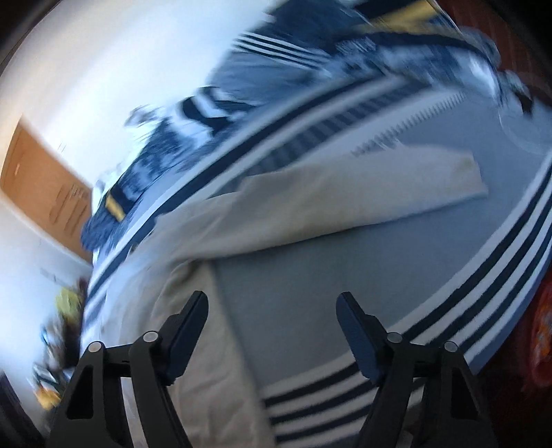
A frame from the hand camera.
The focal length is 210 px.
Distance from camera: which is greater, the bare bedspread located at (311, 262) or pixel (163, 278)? pixel (163, 278)
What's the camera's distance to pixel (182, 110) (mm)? around 700 mm
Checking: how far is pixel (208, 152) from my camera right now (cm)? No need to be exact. around 64 cm
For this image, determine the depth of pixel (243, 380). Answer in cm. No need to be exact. around 20 cm
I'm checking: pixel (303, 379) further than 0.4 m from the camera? no
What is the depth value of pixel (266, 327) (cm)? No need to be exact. around 24 cm
